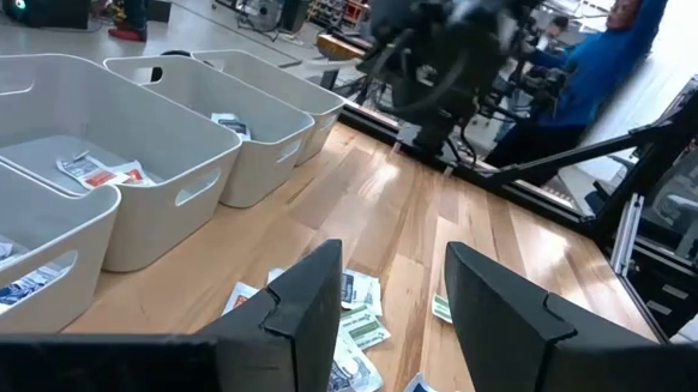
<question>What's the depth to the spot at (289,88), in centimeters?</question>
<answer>60.0 centimeters</answer>
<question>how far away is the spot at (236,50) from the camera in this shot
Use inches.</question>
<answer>23.7 inches</answer>
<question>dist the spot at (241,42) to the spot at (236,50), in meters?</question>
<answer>3.626 meters</answer>
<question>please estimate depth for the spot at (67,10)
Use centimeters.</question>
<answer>278.1 centimeters</answer>
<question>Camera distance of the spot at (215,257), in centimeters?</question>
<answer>33.7 centimeters</answer>
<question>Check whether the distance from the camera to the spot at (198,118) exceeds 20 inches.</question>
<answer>no</answer>
